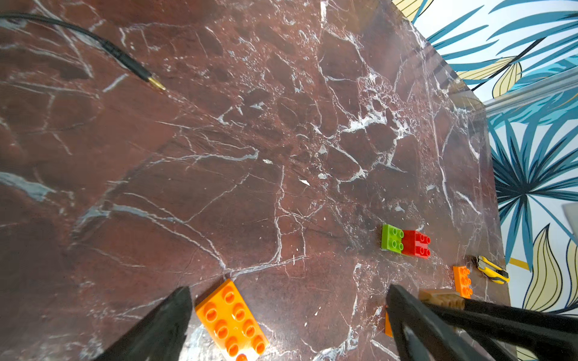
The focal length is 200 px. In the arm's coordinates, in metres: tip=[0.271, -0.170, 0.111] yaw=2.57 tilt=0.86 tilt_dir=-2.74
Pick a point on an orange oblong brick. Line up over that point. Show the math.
Orange oblong brick: at (223, 312)
Going straight down, the gripper lands at: (225, 262)
Error right in the picture ≈ -0.002 m
Error up in the picture ≈ -0.034 m
Picture right, in the arm's axes = (cos(yaw), sin(yaw)) = (cos(2.57), sin(2.57)) = (-0.841, 0.541)
Picture up, in the arm's axes = (-sin(yaw), cos(yaw)) = (-0.541, -0.841)
Move = error right * picture right + error up * picture up = -0.002 * (-0.841, 0.541) + (-0.034) * (-0.541, -0.841) = (0.020, 0.028) m
Target = tip + move = (0.271, -0.170) + (0.020, 0.028) = (0.291, -0.142) m
Distance to move = sqrt(0.020^2 + 0.028^2) = 0.034 m
Already lined up (within 0.02 m)? 0.034 >= 0.02, so no
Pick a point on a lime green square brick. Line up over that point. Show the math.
Lime green square brick: at (392, 235)
Going straight down, the gripper lands at: (225, 262)
Error right in the picture ≈ 0.223 m
Error up in the picture ≈ 0.017 m
Picture right, in the arm's axes = (cos(yaw), sin(yaw)) = (cos(2.57), sin(2.57)) = (-0.841, 0.541)
Picture up, in the arm's axes = (-sin(yaw), cos(yaw)) = (-0.541, -0.841)
Move = error right * picture right + error up * picture up = 0.223 * (-0.841, 0.541) + 0.017 * (-0.541, -0.841) = (-0.197, 0.106) m
Target = tip + move = (0.271, -0.170) + (-0.197, 0.106) = (0.074, -0.064) m
Distance to move = sqrt((-0.197)^2 + 0.106^2) = 0.224 m
Already lined up (within 0.02 m)? 0.224 >= 0.02, so no
